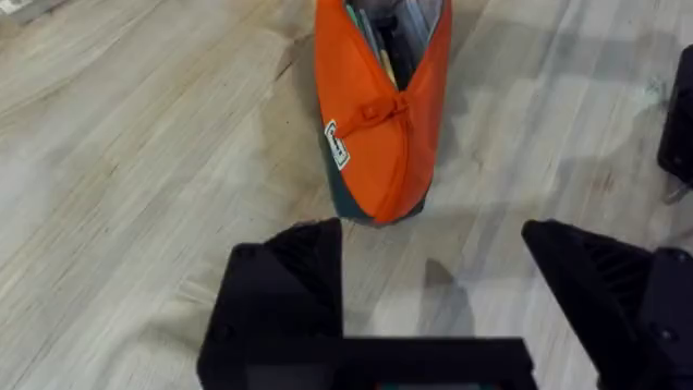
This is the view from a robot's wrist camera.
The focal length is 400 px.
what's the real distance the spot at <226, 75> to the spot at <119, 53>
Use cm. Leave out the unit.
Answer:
9.5
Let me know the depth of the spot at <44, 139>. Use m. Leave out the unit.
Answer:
0.317
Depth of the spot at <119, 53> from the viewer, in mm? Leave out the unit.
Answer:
356
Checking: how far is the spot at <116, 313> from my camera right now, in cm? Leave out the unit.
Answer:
28.2
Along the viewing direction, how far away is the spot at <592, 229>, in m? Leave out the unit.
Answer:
0.383
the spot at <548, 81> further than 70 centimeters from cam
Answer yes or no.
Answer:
No
